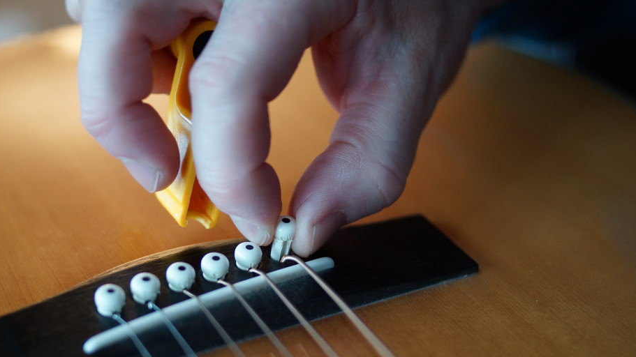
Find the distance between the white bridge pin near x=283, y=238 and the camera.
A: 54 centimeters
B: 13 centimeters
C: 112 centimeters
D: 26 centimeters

D

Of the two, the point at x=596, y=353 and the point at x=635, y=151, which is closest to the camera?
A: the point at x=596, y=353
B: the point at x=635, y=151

A

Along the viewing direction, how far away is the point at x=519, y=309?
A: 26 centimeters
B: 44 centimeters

A

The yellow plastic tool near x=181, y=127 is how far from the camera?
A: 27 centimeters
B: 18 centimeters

A

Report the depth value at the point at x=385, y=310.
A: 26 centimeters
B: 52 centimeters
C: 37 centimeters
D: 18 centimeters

A

